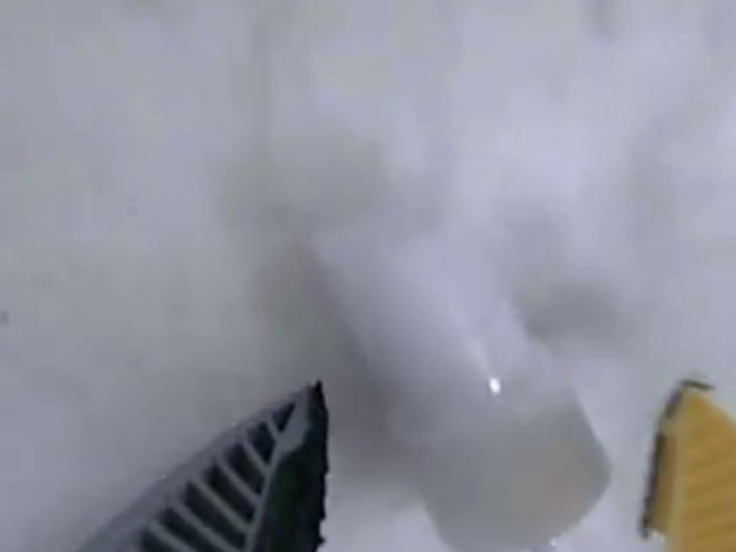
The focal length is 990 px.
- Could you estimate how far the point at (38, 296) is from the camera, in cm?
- 12.3 cm
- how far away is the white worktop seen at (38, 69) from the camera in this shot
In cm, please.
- 12.1 cm
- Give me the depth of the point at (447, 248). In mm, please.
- 135 mm
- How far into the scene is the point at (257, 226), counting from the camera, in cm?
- 12.9 cm
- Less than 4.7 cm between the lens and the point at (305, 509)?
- no
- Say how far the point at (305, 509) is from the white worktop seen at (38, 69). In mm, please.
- 61 mm
